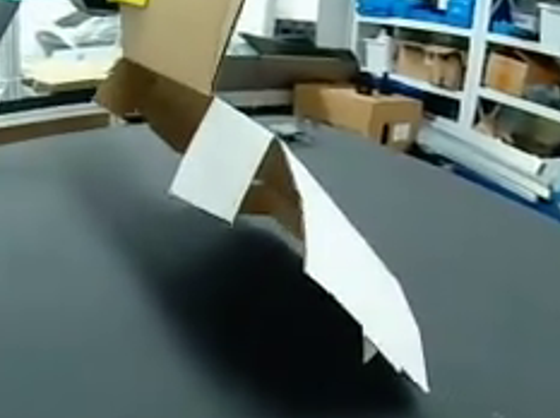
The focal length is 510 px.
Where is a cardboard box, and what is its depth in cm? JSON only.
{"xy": [380, 118], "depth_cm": 217.4}
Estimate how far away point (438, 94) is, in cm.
315.5
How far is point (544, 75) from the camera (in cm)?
253.8
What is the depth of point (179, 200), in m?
0.560
